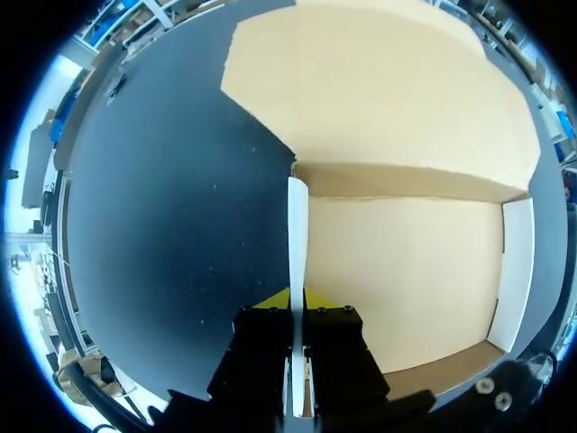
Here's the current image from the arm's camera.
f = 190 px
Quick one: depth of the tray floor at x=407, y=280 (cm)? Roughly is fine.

11 cm

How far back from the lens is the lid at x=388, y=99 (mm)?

113 mm

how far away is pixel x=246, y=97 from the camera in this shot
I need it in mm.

129 mm

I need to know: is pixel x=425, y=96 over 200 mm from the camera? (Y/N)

N

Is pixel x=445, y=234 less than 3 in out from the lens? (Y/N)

N

